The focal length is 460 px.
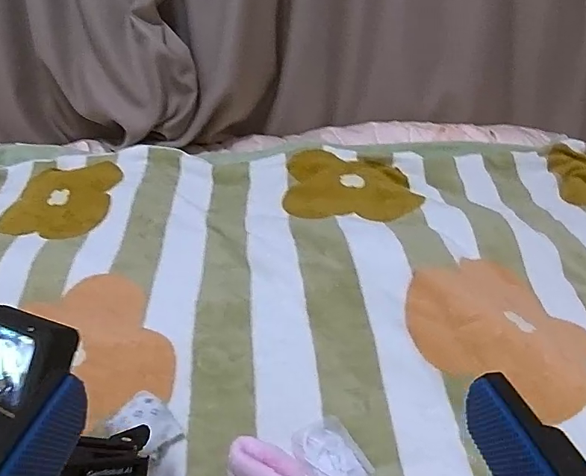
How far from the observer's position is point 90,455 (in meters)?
0.252

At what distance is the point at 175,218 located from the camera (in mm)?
754

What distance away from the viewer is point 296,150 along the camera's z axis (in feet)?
3.013

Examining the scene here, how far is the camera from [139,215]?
0.756m

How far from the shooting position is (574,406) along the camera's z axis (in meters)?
0.378

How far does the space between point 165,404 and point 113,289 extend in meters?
0.208

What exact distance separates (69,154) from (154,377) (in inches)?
26.36

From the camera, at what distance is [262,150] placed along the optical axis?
965 mm

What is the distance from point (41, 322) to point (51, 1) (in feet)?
3.079

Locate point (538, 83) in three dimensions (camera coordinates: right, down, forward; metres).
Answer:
(0.653, -0.408, 1.039)

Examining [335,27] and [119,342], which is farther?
[335,27]

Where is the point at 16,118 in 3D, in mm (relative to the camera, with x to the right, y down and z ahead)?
(-724, -321, 1016)

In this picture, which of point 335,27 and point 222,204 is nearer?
point 222,204

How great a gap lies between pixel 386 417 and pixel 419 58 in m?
0.872

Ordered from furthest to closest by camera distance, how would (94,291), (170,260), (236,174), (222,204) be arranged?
(236,174) > (222,204) > (170,260) > (94,291)

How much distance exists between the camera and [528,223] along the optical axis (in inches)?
27.39

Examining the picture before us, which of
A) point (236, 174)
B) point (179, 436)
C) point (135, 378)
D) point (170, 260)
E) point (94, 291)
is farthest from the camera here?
point (236, 174)

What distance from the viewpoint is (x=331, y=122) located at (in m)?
1.136

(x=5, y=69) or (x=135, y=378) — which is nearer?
(x=135, y=378)

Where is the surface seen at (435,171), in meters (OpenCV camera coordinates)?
(0.279, -0.129, 0.858)

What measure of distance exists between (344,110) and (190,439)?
90.0 centimetres

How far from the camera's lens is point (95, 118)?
0.980m

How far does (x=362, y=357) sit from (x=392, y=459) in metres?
0.129
